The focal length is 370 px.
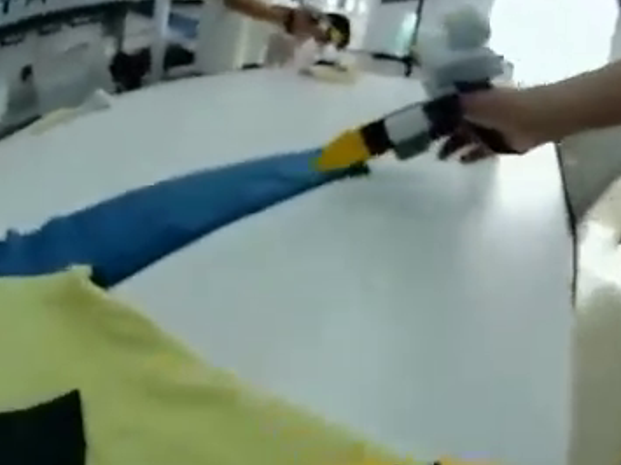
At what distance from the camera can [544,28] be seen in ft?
13.057

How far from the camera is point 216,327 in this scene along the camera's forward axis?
19.0cm

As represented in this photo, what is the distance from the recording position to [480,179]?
16.53 inches

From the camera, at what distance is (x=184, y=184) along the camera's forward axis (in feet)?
1.161

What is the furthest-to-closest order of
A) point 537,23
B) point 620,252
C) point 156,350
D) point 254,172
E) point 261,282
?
point 537,23 → point 620,252 → point 254,172 → point 261,282 → point 156,350

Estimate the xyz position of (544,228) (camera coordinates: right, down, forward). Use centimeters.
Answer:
(22.8, -1.1, 31.6)

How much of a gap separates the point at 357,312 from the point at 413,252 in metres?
0.080

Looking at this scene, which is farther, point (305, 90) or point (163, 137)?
point (305, 90)

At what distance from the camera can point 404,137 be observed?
0.302 meters

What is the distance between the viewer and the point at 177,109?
2.345ft

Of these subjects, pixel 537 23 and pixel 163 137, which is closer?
pixel 163 137

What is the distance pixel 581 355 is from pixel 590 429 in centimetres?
43.0

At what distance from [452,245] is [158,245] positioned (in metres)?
0.221

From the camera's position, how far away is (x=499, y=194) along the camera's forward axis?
14.91 inches

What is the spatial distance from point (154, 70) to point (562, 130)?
8.196ft

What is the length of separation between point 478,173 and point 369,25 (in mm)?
5005

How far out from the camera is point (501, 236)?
290 millimetres

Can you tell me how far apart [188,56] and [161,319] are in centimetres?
296.7

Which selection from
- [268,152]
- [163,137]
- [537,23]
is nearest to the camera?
[268,152]

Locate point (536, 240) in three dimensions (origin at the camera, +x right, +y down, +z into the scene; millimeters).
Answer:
(201, 2, 292)

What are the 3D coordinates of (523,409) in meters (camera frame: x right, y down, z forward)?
(0.097, 0.082, 0.138)

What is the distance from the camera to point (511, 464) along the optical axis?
0.375 feet

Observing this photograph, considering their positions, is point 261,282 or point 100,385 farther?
point 261,282
